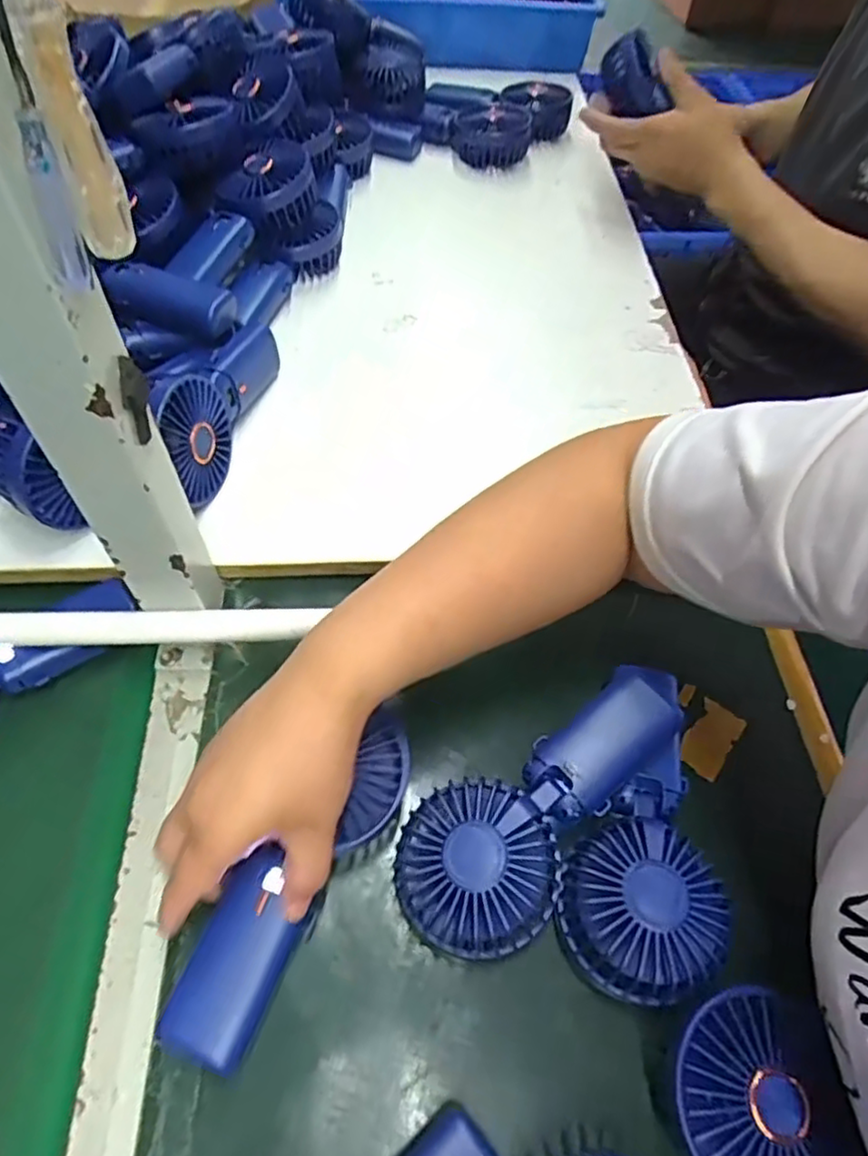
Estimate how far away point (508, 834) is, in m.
0.352
